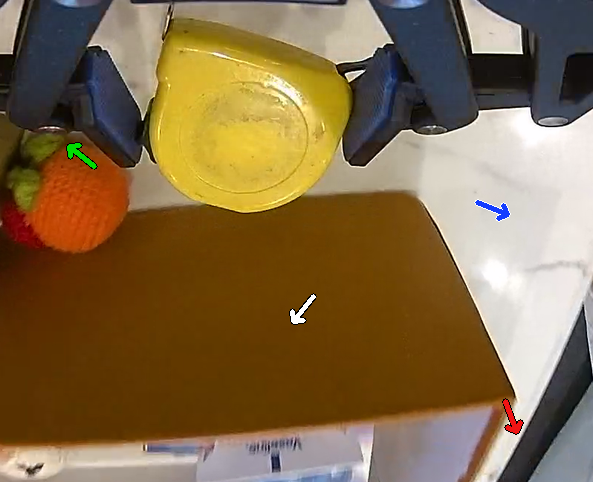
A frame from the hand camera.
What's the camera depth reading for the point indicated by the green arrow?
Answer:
0.198 m
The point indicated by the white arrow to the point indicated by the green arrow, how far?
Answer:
0.107 m
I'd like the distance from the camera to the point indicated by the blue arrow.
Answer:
0.271 m
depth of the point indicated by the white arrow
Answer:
0.184 m
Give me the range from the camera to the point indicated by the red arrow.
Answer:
0.420 m
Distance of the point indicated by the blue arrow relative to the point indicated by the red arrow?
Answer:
0.238 m
